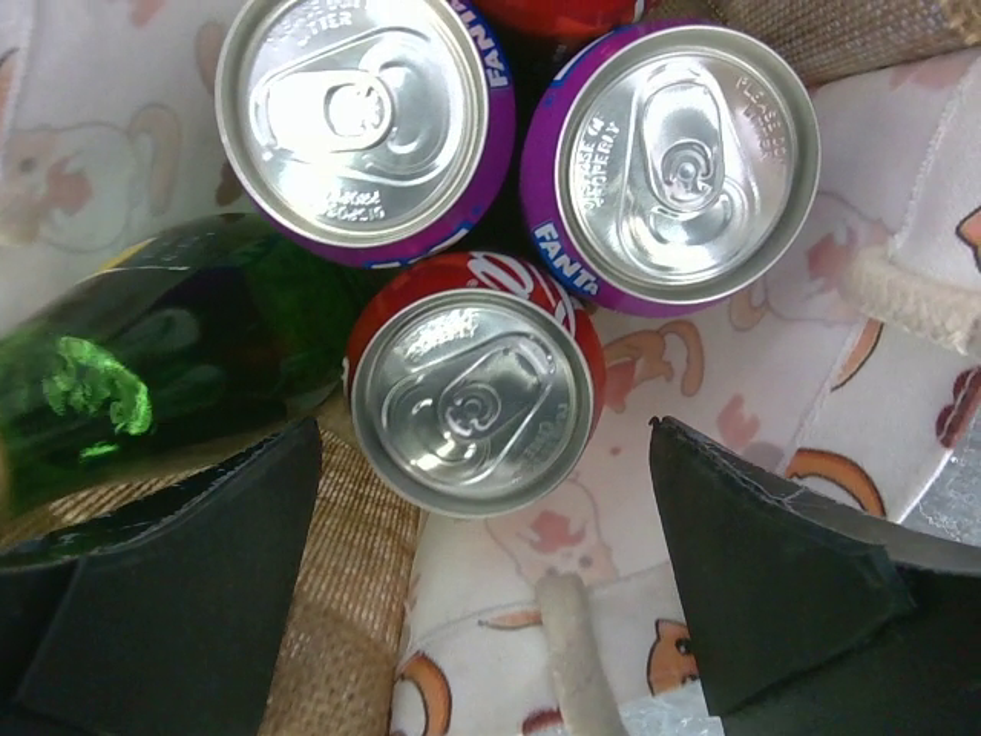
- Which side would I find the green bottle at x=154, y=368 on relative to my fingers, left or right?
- Left.
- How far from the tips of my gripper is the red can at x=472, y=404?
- 0.8 inches.
